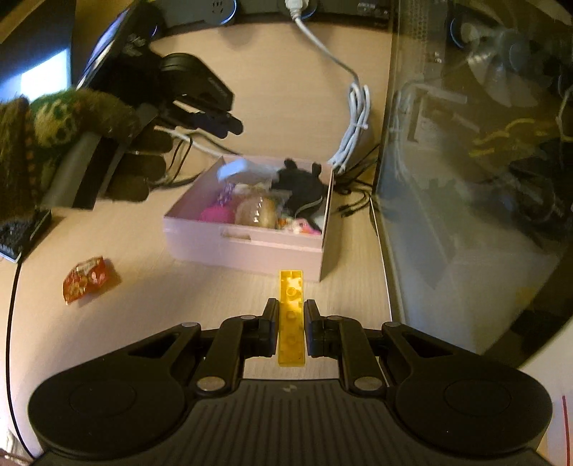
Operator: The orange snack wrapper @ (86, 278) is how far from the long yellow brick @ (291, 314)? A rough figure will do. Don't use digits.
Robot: three hundred twenty-four millimetres
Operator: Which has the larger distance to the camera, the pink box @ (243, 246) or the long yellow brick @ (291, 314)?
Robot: the pink box
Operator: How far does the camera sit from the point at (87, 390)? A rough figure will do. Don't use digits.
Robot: forty-one millimetres
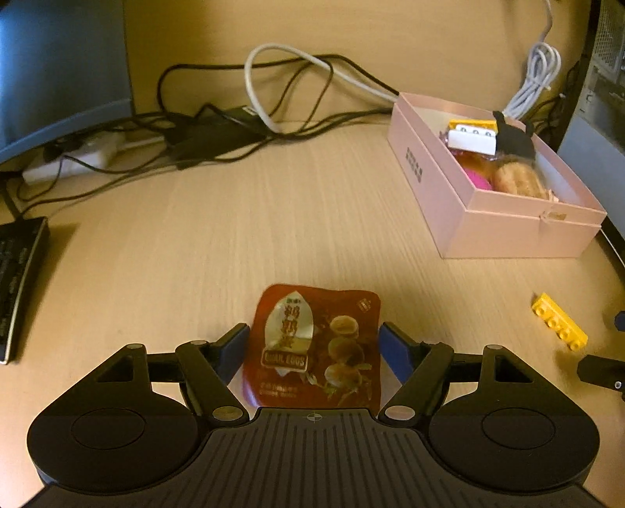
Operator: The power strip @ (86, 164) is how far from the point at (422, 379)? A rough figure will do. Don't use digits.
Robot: three hundred seventy-seven millimetres
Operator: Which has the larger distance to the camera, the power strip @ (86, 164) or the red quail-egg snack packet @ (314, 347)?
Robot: the power strip
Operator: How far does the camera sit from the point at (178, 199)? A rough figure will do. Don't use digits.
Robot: two hundred forty-four millimetres
